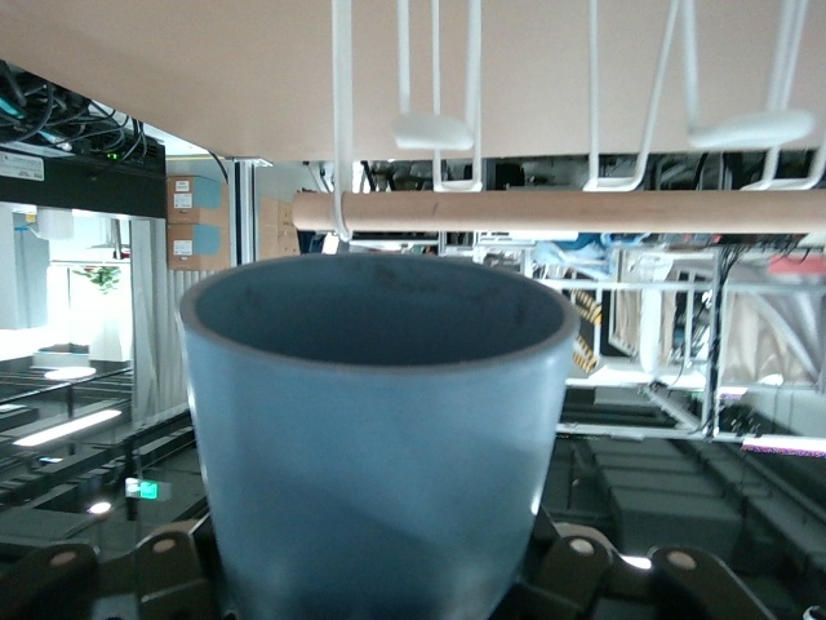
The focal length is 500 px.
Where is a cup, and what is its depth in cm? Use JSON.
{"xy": [377, 394], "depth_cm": 8.0}
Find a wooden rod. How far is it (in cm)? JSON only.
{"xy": [385, 212], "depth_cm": 17.3}
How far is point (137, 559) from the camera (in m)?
0.104
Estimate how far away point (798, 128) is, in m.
0.224
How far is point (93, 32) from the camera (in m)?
0.407
